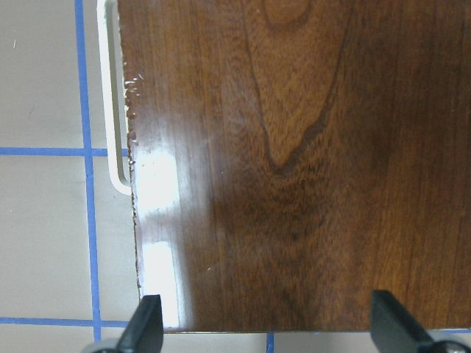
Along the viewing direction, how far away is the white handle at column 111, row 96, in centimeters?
approx. 28.0 cm
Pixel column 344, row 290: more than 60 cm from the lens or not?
no
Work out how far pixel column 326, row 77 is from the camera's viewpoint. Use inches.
approx. 8.6 in
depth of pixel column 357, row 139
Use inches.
approx. 8.8 in
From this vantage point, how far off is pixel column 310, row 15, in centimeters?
approx. 21.2 cm
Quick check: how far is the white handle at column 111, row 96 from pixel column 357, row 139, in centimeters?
approx. 19.5 cm
